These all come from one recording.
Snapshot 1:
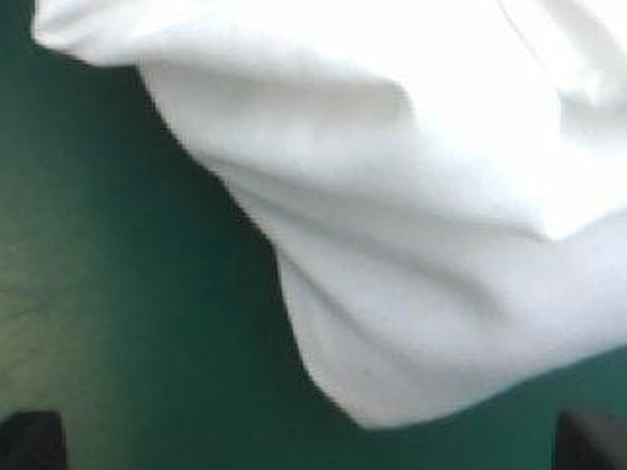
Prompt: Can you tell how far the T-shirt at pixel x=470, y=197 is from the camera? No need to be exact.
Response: 12 cm

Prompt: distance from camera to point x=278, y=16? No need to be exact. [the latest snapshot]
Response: 12 cm

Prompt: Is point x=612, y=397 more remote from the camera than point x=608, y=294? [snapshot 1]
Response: yep

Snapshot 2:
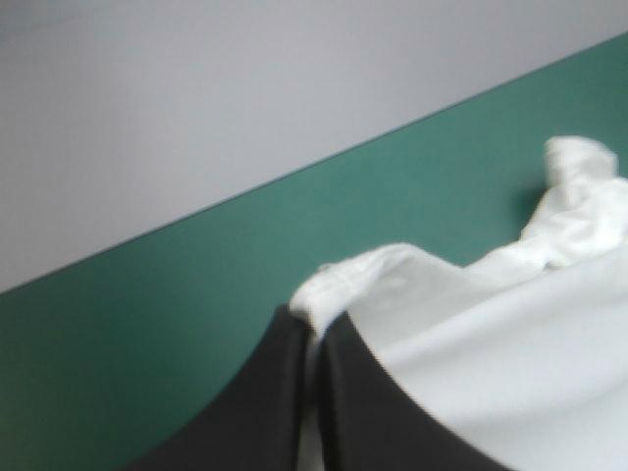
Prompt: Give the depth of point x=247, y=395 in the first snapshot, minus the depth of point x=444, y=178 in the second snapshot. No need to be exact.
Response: -37 cm

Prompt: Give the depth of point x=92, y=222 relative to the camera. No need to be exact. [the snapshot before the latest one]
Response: 16 cm

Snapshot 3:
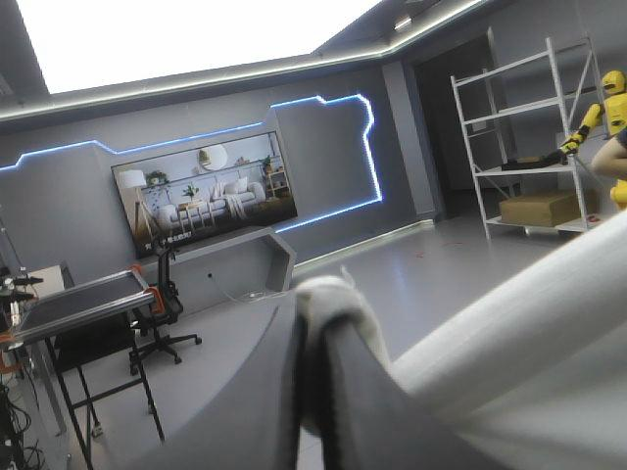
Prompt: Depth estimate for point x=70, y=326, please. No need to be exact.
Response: 230 cm

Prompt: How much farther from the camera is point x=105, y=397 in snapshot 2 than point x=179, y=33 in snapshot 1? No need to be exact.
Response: 29 cm

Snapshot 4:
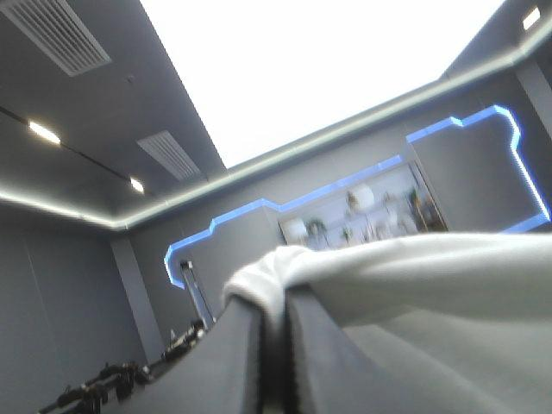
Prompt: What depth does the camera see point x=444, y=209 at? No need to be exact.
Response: 328 cm

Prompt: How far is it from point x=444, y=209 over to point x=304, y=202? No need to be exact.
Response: 107 cm

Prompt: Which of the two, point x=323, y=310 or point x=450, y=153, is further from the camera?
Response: point x=450, y=153

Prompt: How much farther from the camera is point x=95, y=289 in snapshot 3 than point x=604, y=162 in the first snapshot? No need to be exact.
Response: 285 cm

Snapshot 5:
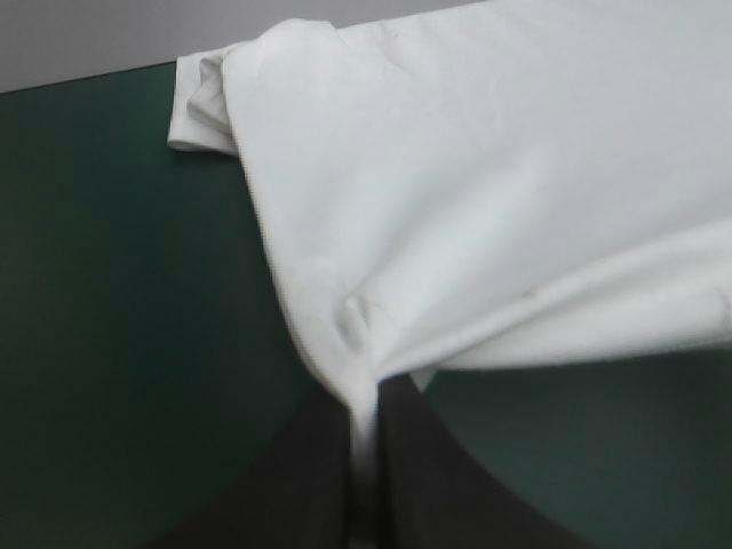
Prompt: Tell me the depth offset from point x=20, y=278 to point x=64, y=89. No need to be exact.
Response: 6 cm

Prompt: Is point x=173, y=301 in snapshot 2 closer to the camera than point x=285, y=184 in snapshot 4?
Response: yep

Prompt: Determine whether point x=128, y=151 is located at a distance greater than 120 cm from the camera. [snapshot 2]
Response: nope

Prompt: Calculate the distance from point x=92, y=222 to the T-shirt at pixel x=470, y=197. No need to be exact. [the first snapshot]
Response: 7 cm

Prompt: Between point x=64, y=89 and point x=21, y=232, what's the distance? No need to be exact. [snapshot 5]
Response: 11 cm

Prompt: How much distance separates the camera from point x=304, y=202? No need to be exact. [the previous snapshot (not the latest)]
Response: 346 cm

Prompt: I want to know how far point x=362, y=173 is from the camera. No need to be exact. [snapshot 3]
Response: 656 cm

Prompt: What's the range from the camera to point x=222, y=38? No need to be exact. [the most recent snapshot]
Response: 45 cm

